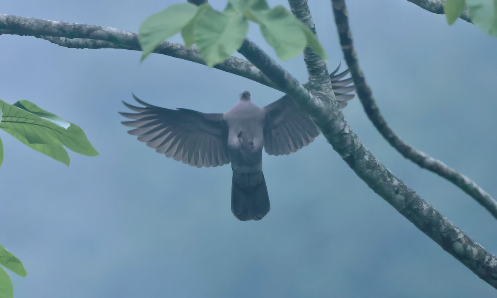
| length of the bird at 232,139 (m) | 0.57 |
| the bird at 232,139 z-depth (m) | 1.71 |
